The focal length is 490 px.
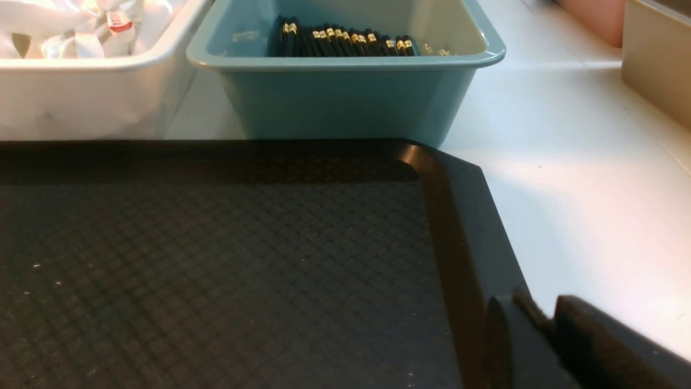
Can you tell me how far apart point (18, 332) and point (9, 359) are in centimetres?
1.7

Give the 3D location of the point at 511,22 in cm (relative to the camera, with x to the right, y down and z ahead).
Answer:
(22.0, -25.5, 69.6)

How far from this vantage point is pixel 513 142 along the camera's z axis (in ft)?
1.448

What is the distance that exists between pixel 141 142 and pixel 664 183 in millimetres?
423

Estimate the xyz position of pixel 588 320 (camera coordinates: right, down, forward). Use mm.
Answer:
(45, 22, 94)

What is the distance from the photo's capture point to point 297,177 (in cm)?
38.4

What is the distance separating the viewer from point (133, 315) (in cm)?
27.8

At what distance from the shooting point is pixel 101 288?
11.56 inches

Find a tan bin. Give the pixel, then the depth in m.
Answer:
(656, 54), 0.467 m

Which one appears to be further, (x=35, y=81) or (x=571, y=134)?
(x=571, y=134)

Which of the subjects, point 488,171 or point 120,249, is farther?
point 488,171

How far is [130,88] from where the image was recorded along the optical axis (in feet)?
1.233

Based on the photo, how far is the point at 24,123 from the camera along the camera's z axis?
40.3 centimetres

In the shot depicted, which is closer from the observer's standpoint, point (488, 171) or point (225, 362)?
point (225, 362)

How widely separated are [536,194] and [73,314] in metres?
0.324

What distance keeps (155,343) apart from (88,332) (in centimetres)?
4.0

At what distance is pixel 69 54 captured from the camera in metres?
0.389

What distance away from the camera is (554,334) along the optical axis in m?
0.091
